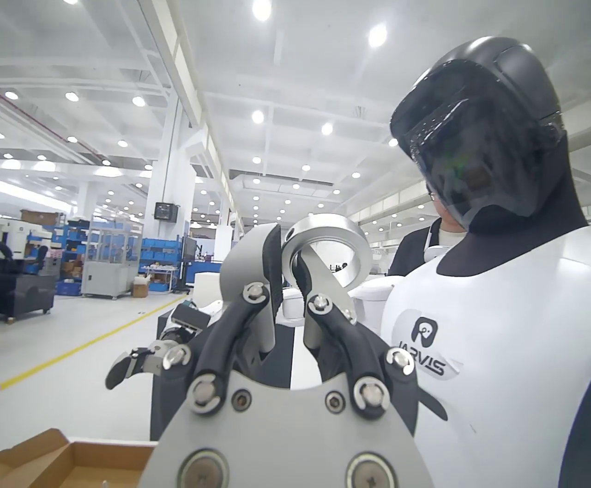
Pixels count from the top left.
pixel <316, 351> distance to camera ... 0.09 m
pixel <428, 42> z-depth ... 3.74 m
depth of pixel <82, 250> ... 5.59 m
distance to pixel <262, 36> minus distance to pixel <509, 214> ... 3.86 m
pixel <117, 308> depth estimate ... 4.61 m
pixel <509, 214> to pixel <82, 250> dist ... 7.82 m
